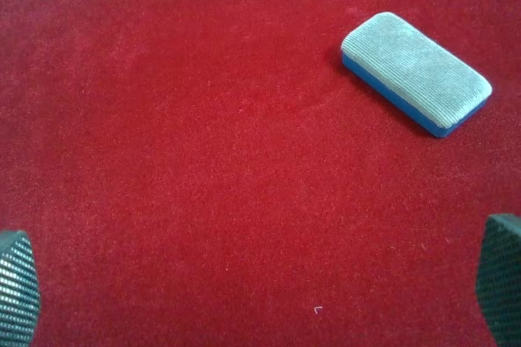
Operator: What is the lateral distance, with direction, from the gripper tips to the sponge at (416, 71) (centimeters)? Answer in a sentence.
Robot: The sideways correction needed to align the end effector with the sponge at (416, 71) is 13.2 cm right.
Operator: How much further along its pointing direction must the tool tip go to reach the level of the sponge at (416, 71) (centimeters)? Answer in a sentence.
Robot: For the fingertips to be even with the sponge at (416, 71), the arm must advance 29.4 cm.
